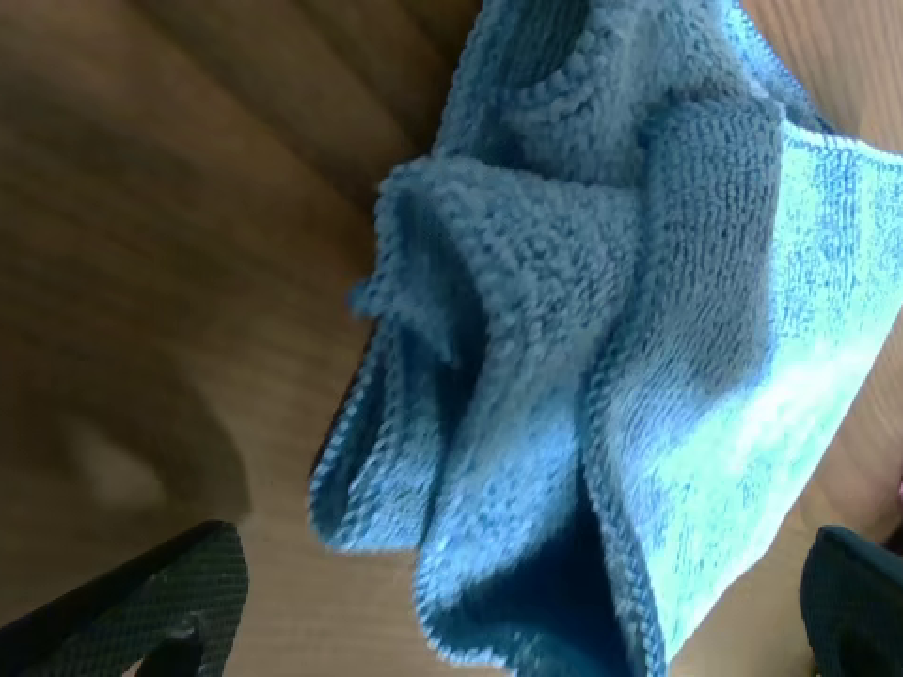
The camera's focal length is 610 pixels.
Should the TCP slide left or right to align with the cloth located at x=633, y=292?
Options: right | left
right

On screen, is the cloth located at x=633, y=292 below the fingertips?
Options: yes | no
no

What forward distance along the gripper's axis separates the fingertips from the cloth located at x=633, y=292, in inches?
0.8 inches

